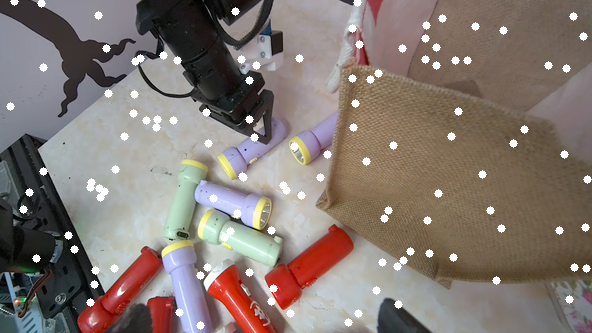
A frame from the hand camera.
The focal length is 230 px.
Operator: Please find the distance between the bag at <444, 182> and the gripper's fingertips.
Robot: 181 millimetres
